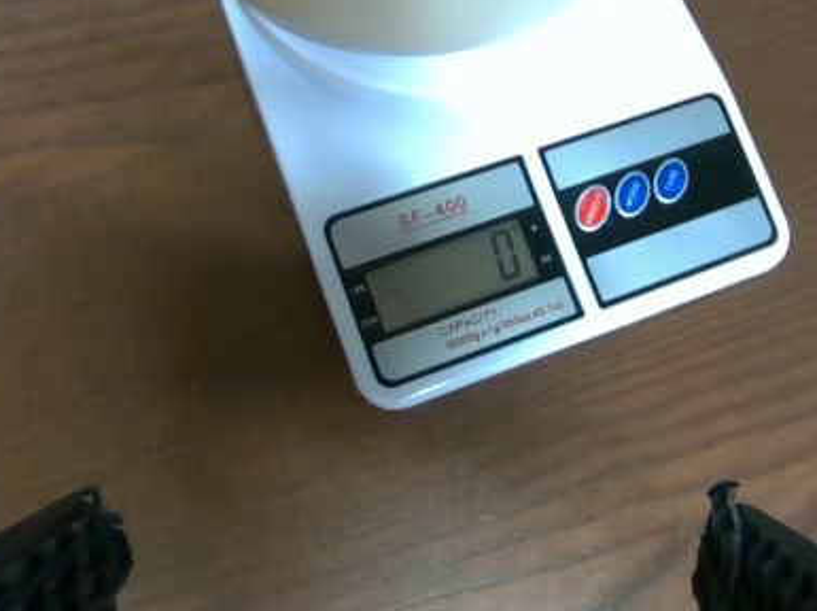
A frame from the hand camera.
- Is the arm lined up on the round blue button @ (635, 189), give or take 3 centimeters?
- no
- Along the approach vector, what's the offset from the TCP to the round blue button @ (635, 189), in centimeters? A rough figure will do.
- 15 centimeters
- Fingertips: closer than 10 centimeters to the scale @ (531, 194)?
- no
